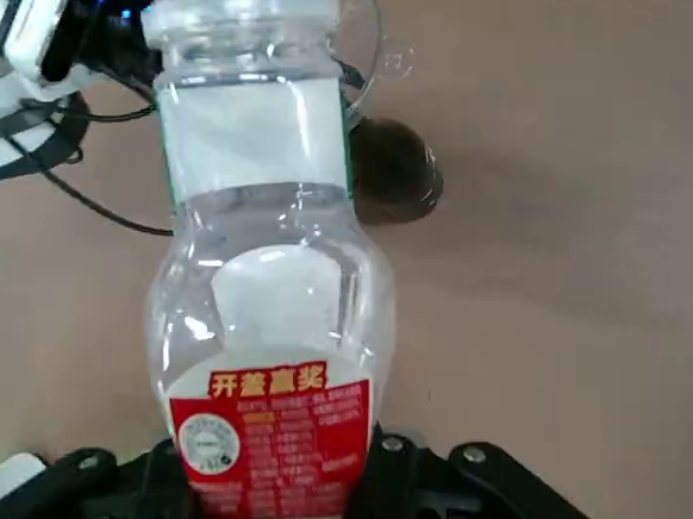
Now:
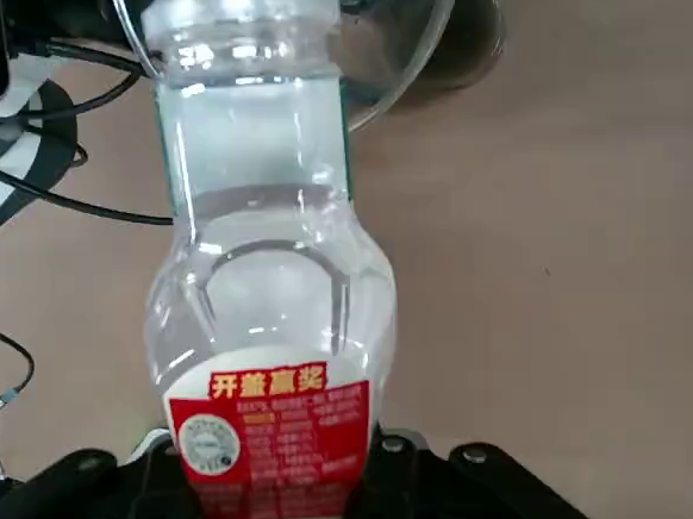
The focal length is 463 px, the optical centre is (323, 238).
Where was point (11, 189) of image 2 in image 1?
[17, 156]
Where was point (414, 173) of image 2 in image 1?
hidden
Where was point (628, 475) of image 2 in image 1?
out of view
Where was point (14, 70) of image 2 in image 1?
[71, 72]
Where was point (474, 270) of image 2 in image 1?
hidden
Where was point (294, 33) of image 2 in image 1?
moved
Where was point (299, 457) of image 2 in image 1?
moved
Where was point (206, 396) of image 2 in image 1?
moved
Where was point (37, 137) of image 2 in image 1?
[52, 129]
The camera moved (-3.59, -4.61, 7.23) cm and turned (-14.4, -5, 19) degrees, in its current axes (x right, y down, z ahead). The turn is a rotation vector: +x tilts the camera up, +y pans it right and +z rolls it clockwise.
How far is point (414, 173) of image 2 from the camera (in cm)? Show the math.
Match in image 1: hidden, so can't triangulate
Depth ≈ 50.6 cm
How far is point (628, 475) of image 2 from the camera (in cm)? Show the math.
Match in image 1: out of view, so can't triangulate
Depth ≈ 49.8 cm
